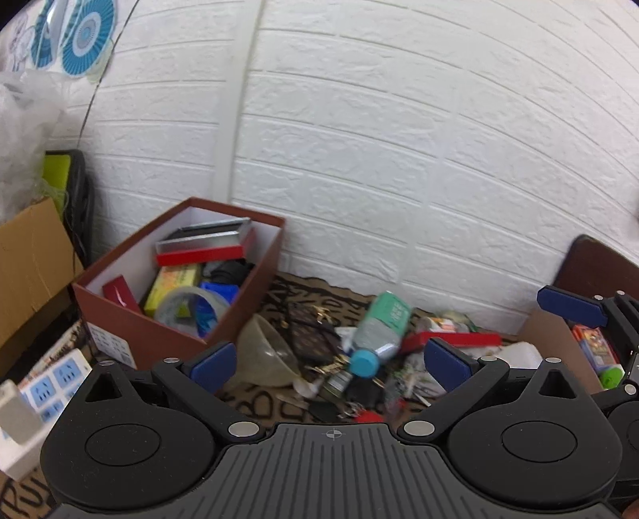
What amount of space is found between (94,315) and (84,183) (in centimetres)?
39.9

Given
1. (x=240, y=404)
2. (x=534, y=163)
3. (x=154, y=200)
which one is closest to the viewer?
(x=240, y=404)

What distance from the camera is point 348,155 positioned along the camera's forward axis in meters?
0.43

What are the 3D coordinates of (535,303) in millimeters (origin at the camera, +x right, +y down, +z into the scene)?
(421, 69, 509)

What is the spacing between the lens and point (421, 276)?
0.52m

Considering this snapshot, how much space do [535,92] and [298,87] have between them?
38.1 cm

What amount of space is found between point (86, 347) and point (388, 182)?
19.61 inches

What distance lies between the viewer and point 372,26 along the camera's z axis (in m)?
0.33

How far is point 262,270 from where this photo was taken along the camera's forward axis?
1.259 ft

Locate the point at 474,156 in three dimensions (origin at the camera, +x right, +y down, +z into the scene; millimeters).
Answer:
(223, -177, 402)

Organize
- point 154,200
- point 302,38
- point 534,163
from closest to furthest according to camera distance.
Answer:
point 302,38 → point 534,163 → point 154,200

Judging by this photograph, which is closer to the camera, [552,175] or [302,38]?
[302,38]

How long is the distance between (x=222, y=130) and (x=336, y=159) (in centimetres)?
19.4

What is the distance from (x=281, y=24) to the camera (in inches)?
13.20

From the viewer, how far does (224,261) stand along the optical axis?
0.39 m

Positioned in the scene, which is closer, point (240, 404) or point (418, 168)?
point (240, 404)

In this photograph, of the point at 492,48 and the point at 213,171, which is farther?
the point at 213,171

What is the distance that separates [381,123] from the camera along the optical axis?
40.1cm

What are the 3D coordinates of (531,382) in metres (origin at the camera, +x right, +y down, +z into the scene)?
(0.058, 0.033, 0.068)

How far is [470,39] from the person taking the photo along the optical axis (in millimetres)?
310

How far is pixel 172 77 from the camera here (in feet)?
1.27

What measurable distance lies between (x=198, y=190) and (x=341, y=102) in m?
0.29

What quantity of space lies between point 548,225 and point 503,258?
109 millimetres
